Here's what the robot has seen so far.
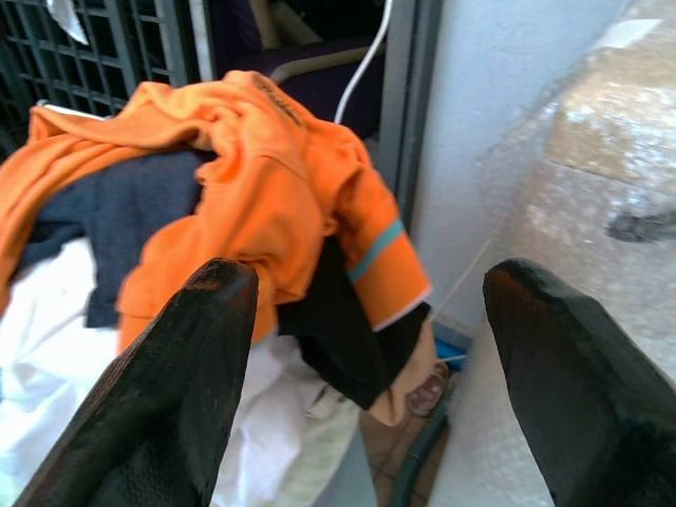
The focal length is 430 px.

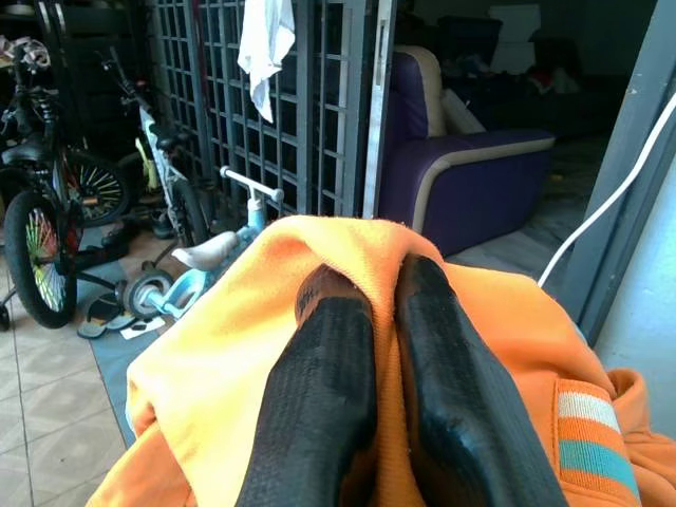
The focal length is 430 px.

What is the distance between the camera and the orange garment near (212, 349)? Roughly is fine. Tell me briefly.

Approximately 12 centimetres.

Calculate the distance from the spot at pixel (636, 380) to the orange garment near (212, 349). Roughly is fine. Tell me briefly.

Estimated: 14 centimetres.

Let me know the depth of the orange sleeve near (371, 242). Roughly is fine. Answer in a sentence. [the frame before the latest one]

It's 27 centimetres away.

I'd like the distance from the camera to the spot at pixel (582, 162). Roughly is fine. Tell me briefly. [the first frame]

Close to 24 centimetres.

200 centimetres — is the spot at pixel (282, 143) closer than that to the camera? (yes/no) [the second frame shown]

yes

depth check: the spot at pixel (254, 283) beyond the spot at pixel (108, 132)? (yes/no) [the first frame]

no

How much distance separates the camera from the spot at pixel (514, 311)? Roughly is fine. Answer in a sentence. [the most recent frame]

It's roughly 13 centimetres from the lens.

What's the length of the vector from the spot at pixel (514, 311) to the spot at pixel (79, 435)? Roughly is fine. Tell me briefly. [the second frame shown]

approx 121 centimetres

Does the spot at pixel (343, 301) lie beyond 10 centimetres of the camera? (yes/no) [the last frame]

no

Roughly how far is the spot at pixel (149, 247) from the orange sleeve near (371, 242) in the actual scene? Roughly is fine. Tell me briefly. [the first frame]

About 13 centimetres, straight-line.

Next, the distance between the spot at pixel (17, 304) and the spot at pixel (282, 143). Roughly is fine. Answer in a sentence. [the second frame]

The distance is about 104 centimetres.

